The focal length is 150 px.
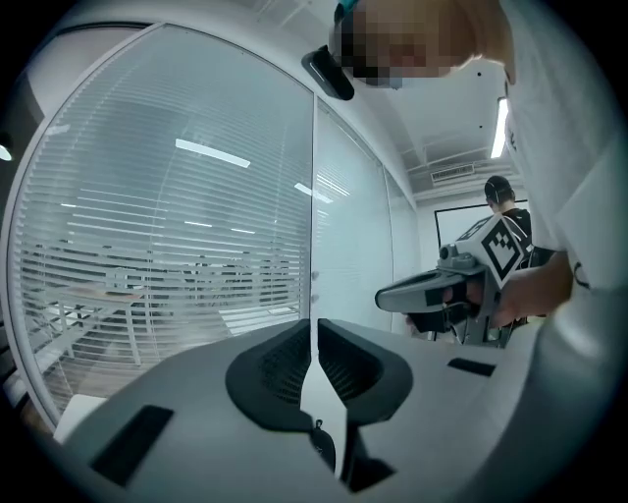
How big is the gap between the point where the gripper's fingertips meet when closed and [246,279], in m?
0.380

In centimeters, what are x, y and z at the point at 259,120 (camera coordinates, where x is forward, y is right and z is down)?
(44.4, -21.7, -49.8)

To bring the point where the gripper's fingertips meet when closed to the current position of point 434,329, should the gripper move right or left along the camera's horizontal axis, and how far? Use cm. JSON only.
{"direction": "right", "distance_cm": 14.1}

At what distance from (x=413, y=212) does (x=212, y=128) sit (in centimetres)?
330.0

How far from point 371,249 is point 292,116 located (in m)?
0.936

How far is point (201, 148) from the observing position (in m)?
0.316

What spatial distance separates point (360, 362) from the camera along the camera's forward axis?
0.064 metres

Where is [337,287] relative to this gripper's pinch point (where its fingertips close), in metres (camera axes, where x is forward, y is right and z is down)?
(0.613, 0.098, 0.137)

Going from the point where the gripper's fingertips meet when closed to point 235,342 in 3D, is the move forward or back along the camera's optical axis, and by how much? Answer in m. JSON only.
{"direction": "back", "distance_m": 0.044}

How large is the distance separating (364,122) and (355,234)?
4.070ft

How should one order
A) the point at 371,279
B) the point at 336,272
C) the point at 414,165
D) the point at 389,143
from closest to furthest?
the point at 336,272, the point at 371,279, the point at 389,143, the point at 414,165

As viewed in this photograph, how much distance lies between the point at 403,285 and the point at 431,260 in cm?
338.9

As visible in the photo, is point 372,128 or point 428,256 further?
point 428,256

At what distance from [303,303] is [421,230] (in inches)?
133.83

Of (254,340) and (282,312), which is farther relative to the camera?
(282,312)

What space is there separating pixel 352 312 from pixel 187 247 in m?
0.844

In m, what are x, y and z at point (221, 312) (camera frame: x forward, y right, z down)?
(0.357, -0.266, 0.179)

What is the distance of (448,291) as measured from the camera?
0.127m

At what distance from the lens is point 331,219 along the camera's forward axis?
2.334ft

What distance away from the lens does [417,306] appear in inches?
5.59

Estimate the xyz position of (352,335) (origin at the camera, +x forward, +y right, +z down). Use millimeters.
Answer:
(79, 22, 51)

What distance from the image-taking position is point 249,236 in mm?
431

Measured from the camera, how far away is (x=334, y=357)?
0.274ft

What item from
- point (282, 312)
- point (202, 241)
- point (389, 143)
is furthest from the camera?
point (389, 143)

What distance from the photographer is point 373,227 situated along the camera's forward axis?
1076 mm

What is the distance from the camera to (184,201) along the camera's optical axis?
300 millimetres

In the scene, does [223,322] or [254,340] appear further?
[223,322]
